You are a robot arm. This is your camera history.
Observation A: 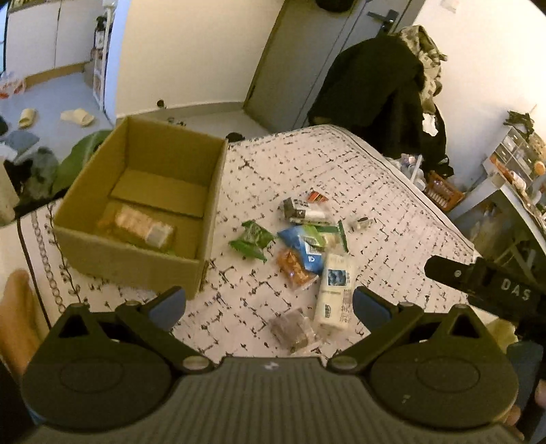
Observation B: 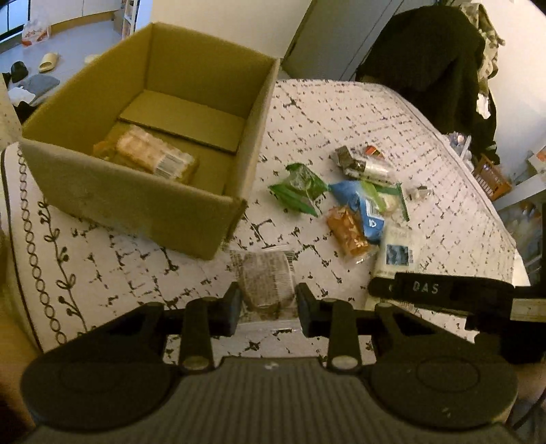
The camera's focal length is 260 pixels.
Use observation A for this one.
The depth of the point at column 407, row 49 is 0.535 m.
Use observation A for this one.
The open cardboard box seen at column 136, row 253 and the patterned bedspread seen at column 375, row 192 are 0.508 m apart.
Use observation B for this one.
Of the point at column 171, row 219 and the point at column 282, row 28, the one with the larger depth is the point at column 282, row 28.
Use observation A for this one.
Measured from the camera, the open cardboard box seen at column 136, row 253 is 0.185 m away.
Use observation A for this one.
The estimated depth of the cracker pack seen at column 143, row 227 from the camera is 0.265 m.
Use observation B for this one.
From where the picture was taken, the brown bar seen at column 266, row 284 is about 0.140 m away.
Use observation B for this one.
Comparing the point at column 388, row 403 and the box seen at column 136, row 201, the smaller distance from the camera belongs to the point at column 388, row 403.
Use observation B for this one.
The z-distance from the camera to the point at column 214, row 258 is 0.200 m.
